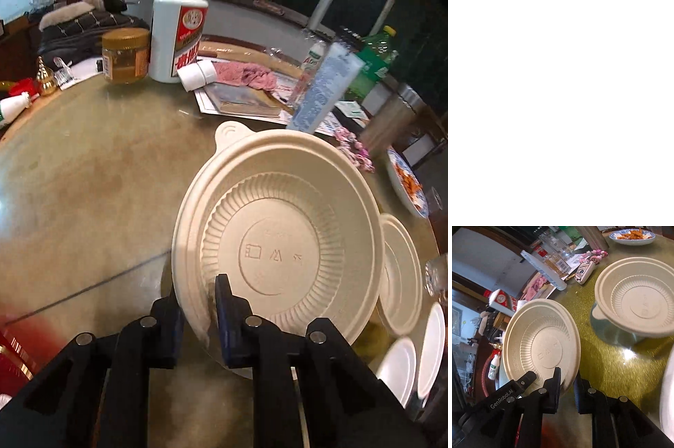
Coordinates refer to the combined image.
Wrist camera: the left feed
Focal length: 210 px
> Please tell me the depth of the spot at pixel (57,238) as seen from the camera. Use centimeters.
16
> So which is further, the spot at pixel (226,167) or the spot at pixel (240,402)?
spot at pixel (240,402)
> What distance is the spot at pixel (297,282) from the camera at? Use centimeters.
15
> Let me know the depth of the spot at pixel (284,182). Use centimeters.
15
